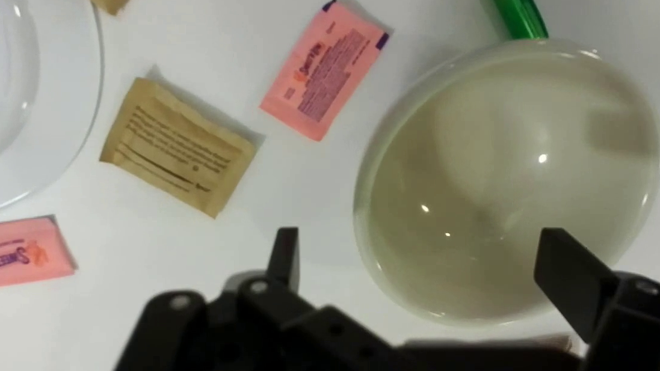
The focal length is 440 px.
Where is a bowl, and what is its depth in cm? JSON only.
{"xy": [517, 157], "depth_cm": 24.0}
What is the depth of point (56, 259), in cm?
23.4
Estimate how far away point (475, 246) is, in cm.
25.2
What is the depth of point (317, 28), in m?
0.199
